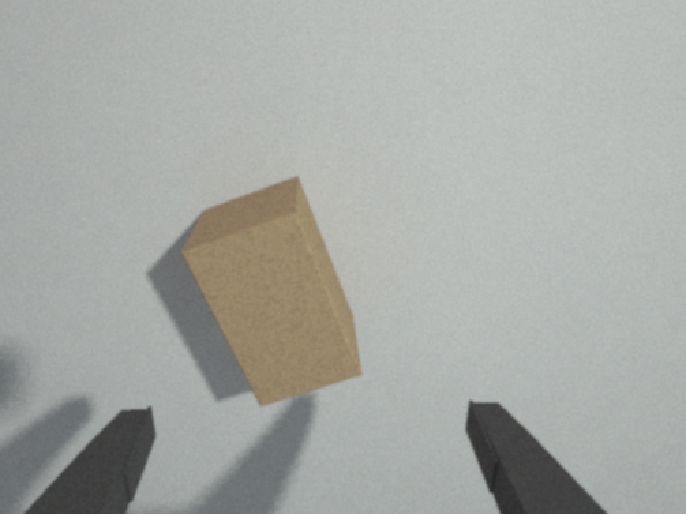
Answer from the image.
| real distance the spot at [112, 257] to the box at [274, 292] | 10.3 cm. |
| closest to lens, the spot at [102, 336] or the box at [274, 292] | The box at [274, 292]. |
| point-to-point distance the spot at [72, 304]–the spot at [595, 187] | 27.6 cm. |
